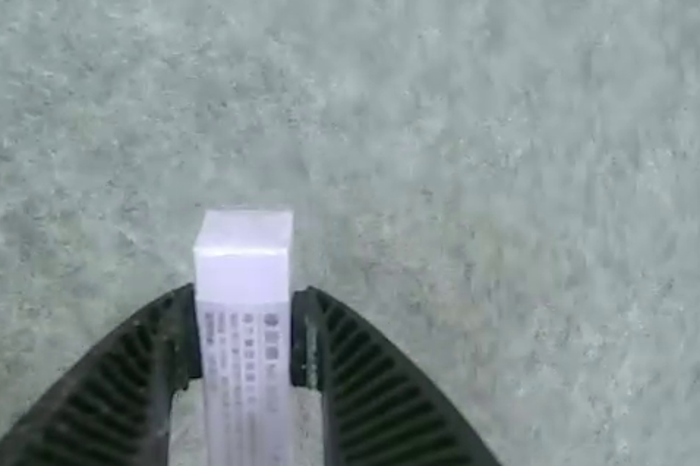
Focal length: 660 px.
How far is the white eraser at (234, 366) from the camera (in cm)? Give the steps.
Physical span ≈ 1.7 cm
Edges: (202, 366), (288, 367)
Span in the image = sqrt((288 - 202)^2 + (367 - 366)^2) = 86 px
Distance from the camera = focal length * physical span / span in the image = 660 * 1.7 / 86 = 13.0 cm
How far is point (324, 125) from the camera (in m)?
0.18
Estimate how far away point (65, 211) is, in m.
0.17
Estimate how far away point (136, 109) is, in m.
0.17
